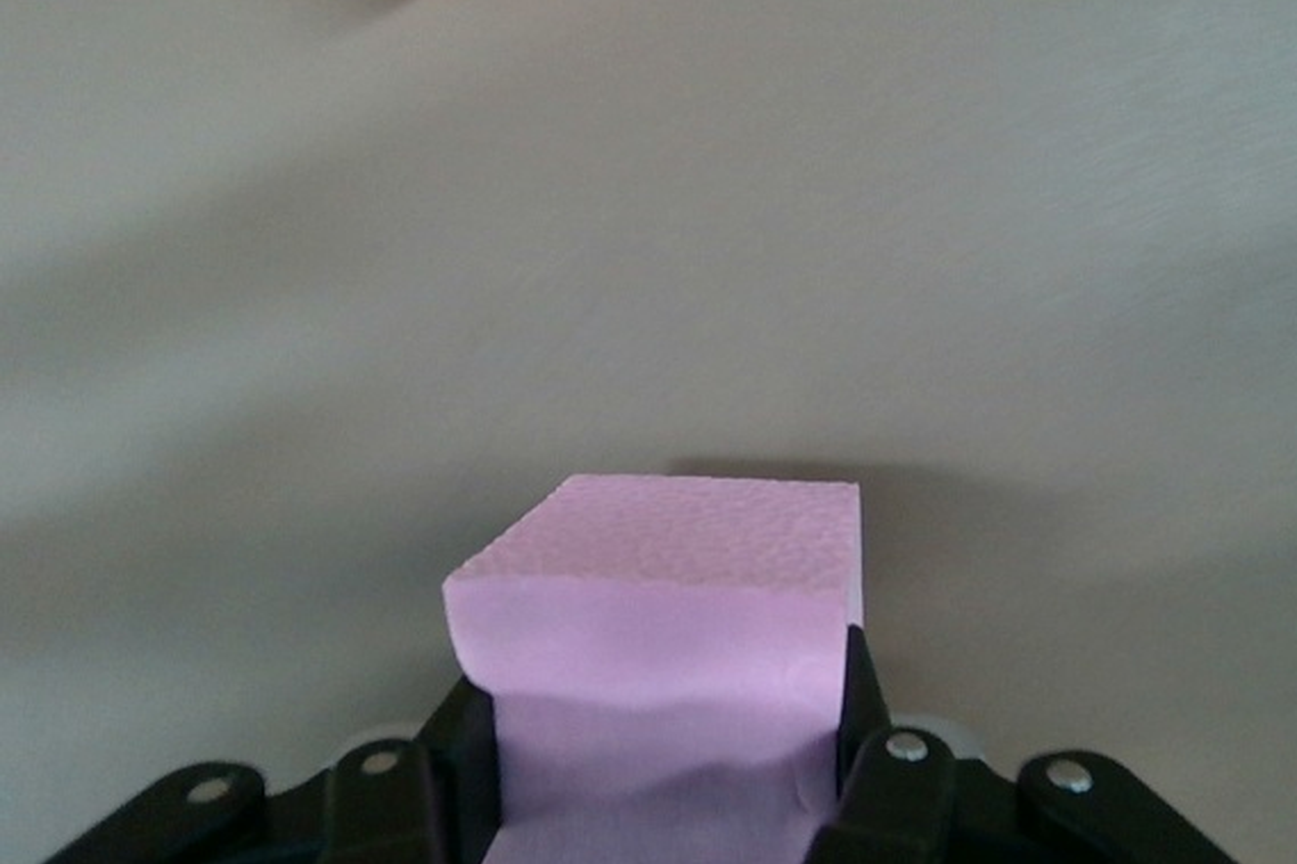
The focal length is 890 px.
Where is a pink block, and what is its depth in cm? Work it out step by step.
Position in the image: (650, 630)
Endpoints: (475, 681), (842, 681)
Span in the image = 842 − 475 = 367 px
Actual span ≈ 5.1 cm
Distance = focal length × actual span ÷ span in the image = 890 × 5.1 ÷ 367 = 12.4 cm
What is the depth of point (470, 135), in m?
0.214
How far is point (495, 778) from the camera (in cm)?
13.0
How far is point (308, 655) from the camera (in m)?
0.226
